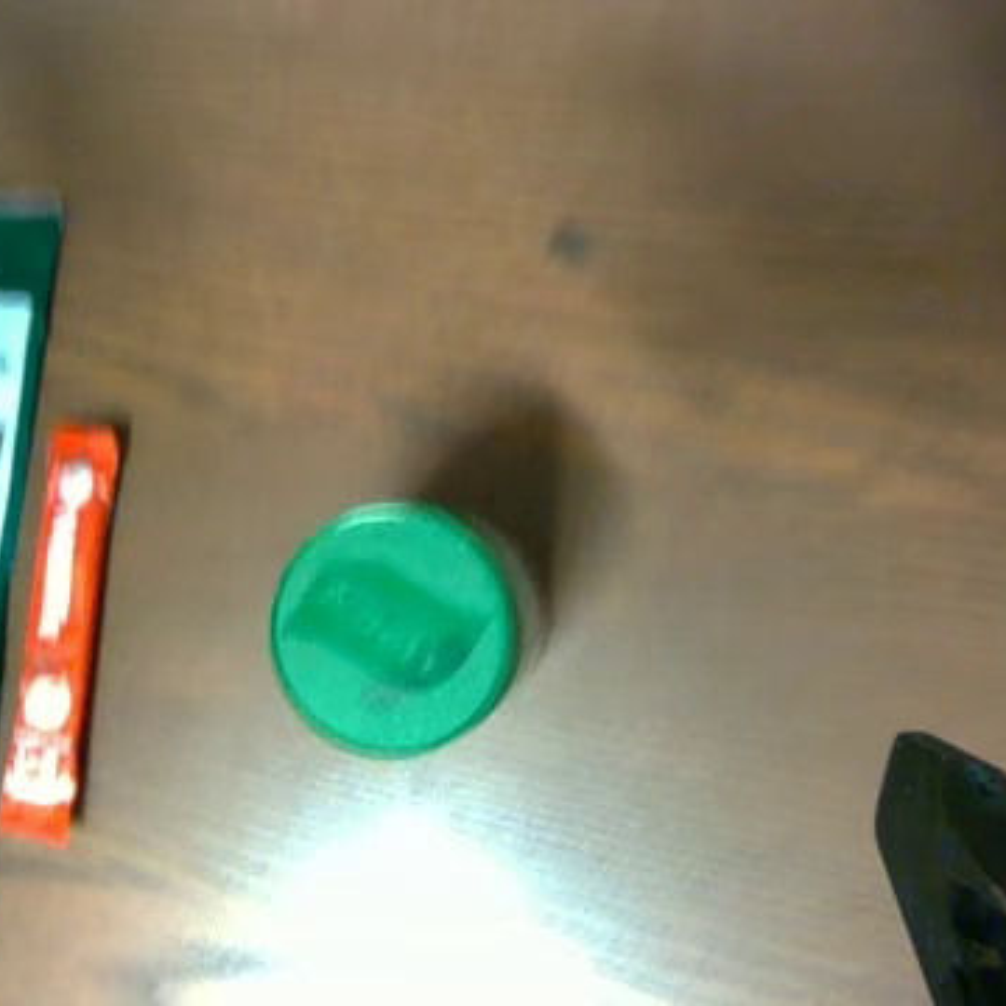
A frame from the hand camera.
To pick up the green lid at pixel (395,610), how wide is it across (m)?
About 0.066 meters across.
